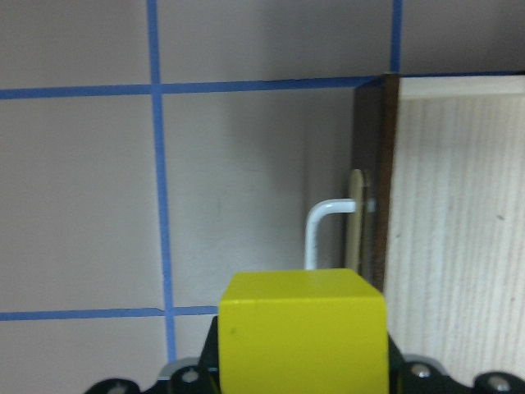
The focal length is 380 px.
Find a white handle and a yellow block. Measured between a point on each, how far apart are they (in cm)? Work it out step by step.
White handle: pixel (343, 205), depth ≈ 25.9 cm
Yellow block: pixel (301, 332), depth ≈ 11.5 cm
Gap across the image ≈ 5.5 cm
Depth gap = 25.9 - 11.5 = 14.4 cm
Total distance = √(gap across the image² + depth gap²) = √(5.5² + 14.4²) = 15.4 cm
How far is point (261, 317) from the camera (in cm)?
11.7
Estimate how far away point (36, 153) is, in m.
0.39
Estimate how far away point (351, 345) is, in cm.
11.5
